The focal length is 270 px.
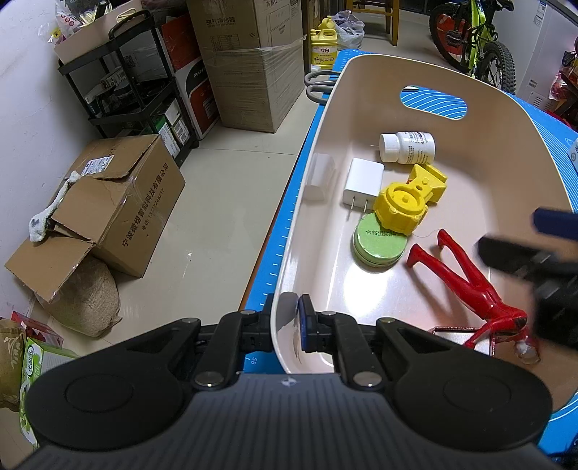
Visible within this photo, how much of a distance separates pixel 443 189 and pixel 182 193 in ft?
2.798

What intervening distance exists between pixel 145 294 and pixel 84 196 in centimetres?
34.6

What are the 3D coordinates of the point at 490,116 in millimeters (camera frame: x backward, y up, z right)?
(-216, 133, 223)

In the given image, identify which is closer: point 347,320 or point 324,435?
point 324,435

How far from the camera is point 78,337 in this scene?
654 mm

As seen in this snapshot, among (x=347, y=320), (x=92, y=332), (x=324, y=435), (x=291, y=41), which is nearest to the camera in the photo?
(x=324, y=435)

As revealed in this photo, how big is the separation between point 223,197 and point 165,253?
26.5cm

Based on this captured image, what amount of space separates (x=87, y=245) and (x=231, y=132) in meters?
0.725

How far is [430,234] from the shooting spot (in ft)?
0.807

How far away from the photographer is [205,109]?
95.7 centimetres

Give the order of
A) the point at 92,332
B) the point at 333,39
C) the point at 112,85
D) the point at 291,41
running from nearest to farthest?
1. the point at 92,332
2. the point at 112,85
3. the point at 291,41
4. the point at 333,39

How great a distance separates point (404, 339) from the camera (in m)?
0.075

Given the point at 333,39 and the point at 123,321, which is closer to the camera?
the point at 123,321

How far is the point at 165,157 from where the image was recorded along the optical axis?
0.770m

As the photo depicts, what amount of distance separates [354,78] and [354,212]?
13.5 cm

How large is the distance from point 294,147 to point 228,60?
404mm

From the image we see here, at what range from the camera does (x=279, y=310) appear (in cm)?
10.8

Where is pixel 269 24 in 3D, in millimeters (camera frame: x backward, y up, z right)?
(-653, 665, -65)

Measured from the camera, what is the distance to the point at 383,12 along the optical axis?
129.4cm

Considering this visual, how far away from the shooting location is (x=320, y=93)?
70.9cm

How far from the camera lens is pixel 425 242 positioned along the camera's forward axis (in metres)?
0.242

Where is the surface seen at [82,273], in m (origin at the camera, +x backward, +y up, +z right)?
(-0.581, -0.106, -0.580)

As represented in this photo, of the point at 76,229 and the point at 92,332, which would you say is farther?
the point at 92,332
